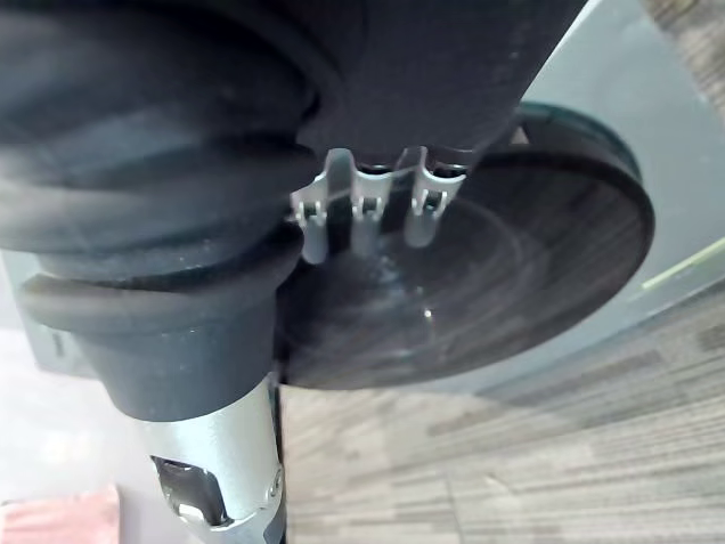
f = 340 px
### Can you tell me which is farther away, the point at (604,500) or the point at (389,136)?
The point at (604,500)

### Say the depth of the point at (501,340). Answer in centimetres. Write numbers in words.
Forty-six centimetres

### Range to the point at (287,226)? Answer in centimetres. Write numbers in words.
Seven centimetres

### Let me know the depth of the point at (71,243). Answer in centimetres. Write numbers in words.
Five centimetres

### Tell me the distance from the viewpoint to the point at (515,324). Answer in centimetres. Write numbers in words.
Forty-three centimetres

### Tell me how far into the scene the point at (298,339) sits, measured from the camera. Answer in centimetres. Write numbers in words.
Forty-three centimetres

